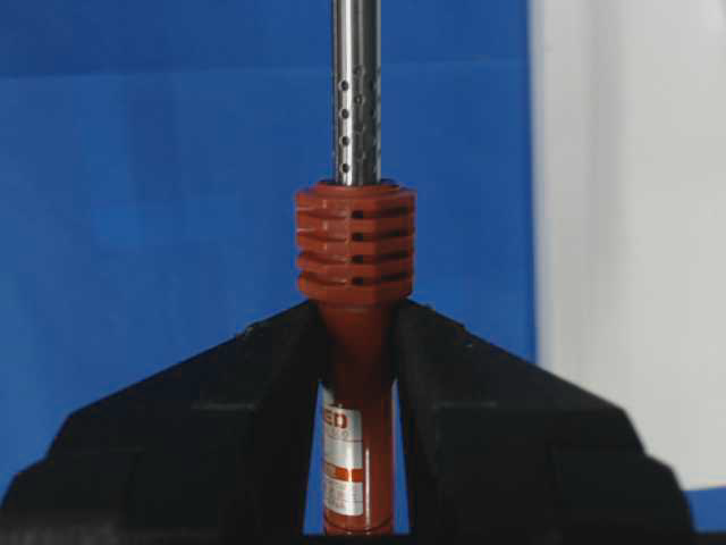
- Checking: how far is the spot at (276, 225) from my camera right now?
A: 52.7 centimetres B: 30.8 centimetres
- B
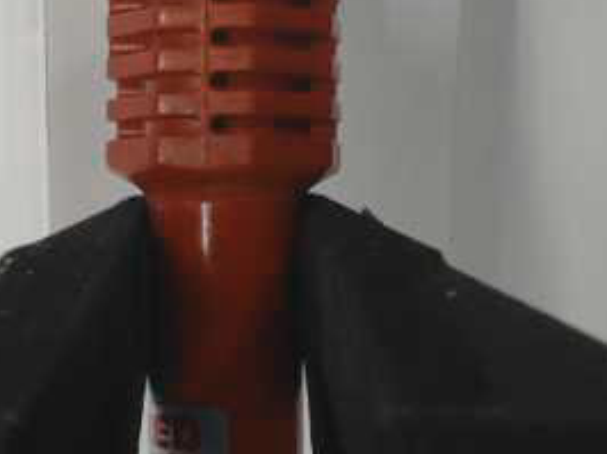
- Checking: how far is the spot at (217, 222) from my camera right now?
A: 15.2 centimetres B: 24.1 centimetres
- A
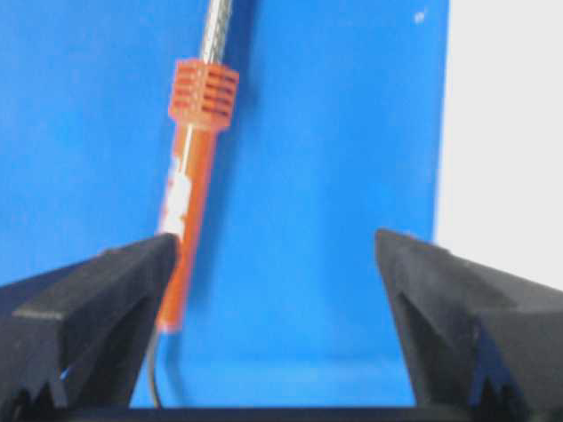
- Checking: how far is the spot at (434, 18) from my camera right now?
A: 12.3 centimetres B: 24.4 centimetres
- B
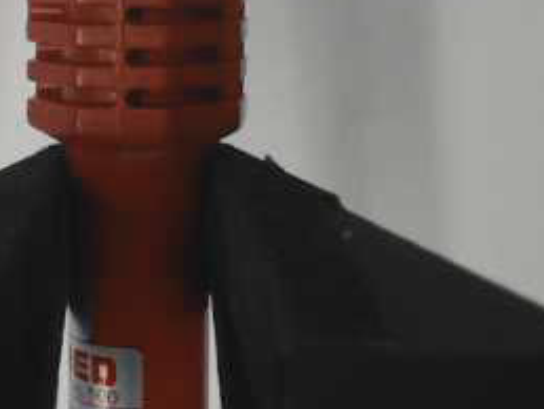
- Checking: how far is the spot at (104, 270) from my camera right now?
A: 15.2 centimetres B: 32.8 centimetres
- A
